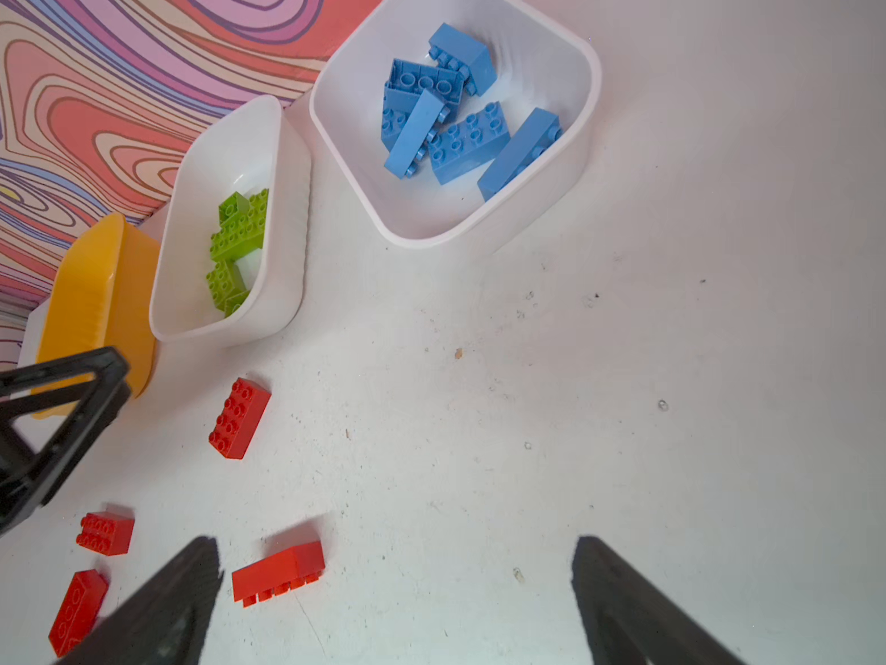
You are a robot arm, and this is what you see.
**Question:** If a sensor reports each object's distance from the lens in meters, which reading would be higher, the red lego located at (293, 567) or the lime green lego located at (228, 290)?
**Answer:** the lime green lego

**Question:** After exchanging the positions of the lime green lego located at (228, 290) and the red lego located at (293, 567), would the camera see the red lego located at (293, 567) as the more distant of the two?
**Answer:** yes

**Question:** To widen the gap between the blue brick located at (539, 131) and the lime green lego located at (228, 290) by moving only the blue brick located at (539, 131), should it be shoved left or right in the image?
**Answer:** right

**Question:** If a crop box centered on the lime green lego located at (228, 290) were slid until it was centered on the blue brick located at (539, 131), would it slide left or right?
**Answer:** right

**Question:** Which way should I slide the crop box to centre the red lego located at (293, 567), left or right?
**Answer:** left

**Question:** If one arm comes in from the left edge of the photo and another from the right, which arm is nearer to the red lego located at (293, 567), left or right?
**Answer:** left

